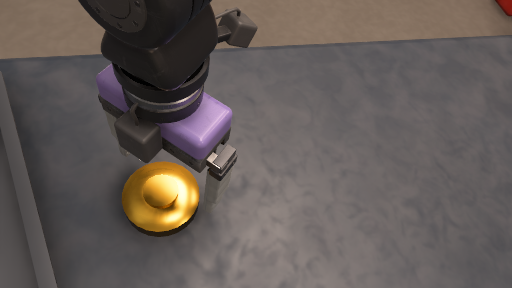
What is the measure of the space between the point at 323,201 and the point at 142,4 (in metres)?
0.373

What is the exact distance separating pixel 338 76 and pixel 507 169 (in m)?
0.297

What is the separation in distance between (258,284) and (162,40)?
0.318 m

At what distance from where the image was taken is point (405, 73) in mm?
645

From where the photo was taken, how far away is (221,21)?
0.313 meters

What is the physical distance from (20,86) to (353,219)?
48.6cm

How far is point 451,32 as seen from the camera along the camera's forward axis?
7.052ft

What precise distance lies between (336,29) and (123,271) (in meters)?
1.857

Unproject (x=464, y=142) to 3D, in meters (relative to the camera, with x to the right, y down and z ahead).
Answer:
(0.330, -0.002, 0.585)

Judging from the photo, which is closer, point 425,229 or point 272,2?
point 425,229

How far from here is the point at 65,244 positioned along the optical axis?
1.354 ft

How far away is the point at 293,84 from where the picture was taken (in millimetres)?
590

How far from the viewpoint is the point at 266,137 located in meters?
0.530

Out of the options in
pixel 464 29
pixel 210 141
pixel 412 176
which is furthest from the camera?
pixel 464 29

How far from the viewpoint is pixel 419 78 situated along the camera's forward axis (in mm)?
644

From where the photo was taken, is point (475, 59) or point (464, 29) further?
point (464, 29)

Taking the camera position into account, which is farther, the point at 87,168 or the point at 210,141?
the point at 87,168

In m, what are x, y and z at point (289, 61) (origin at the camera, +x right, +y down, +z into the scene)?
(0.056, -0.137, 0.615)

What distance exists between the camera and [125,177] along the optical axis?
1.524 feet

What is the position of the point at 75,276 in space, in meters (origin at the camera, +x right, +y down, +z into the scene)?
(-0.194, 0.143, 0.398)

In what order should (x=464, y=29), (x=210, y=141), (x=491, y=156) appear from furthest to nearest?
(x=464, y=29)
(x=491, y=156)
(x=210, y=141)

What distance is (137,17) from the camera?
0.620ft

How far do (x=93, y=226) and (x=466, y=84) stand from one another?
63.9 centimetres
